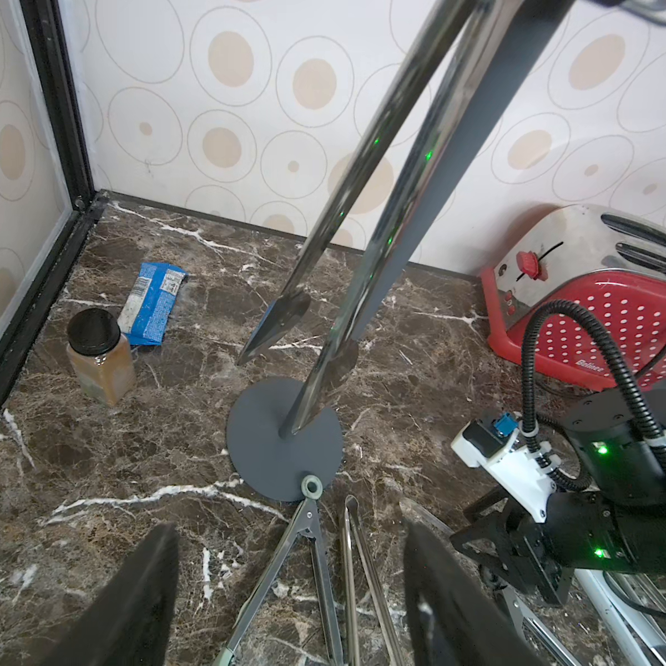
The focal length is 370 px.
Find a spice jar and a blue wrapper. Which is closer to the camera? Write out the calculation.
Spice jar: at (100, 352), depth ~ 33.6 cm
Blue wrapper: at (148, 306), depth ~ 47.3 cm
Depths: 33.6 < 47.3
Answer: spice jar
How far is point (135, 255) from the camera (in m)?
0.532
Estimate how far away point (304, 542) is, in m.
0.380
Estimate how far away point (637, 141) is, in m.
0.537
